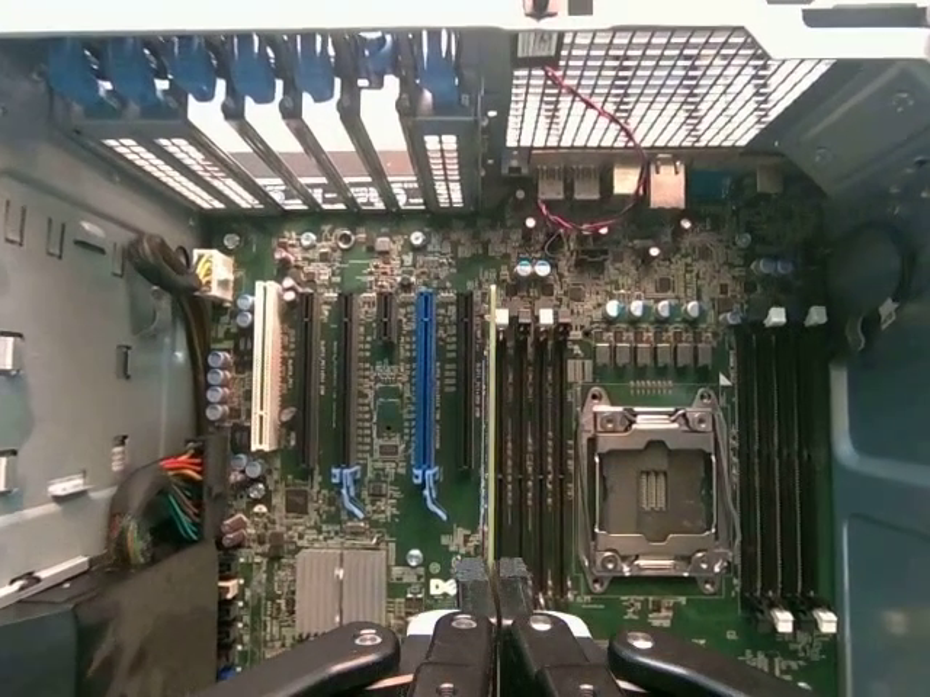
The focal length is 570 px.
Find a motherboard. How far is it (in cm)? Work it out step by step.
Position in the image: (592, 405)
Opposite edges: (236, 454), (824, 433)
Span in the image = √((824 - 236)² + (454 - 433)²) = 588 px
Actual span ≈ 30.3 cm
Distance from the camera = focal length × actual span / span in the image = 570 × 30.3 / 588 = 29.4 cm
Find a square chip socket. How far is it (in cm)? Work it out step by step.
Position in the image: (657, 508)
Opposite edges: (655, 575), (657, 408)
Span in the image = √((657 - 655)² + (575 - 408)²) = 167 px
Actual span ≈ 8.3 cm
Distance from the camera = focal length × actual span / span in the image = 570 × 8.3 / 167 = 28.3 cm
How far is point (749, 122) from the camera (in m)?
0.242
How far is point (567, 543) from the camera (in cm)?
28.9
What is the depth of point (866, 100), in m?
0.200
